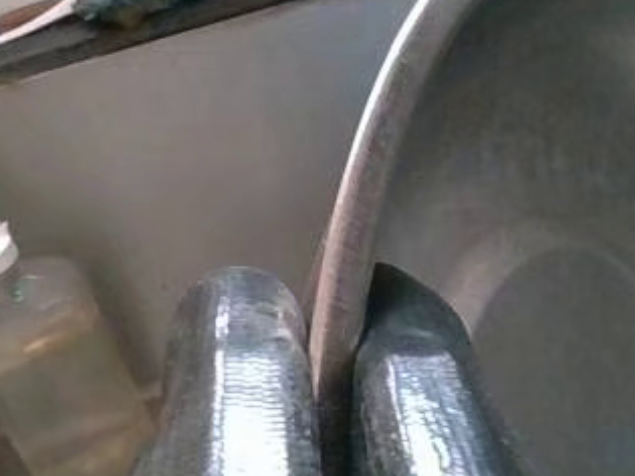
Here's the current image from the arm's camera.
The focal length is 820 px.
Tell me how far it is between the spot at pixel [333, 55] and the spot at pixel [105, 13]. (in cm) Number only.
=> 11.4
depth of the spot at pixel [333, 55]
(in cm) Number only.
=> 40.1
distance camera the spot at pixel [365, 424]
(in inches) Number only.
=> 2.8
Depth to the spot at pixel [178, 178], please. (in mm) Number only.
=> 418
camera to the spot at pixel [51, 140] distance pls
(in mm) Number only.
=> 398
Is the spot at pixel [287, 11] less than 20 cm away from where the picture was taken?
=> No.
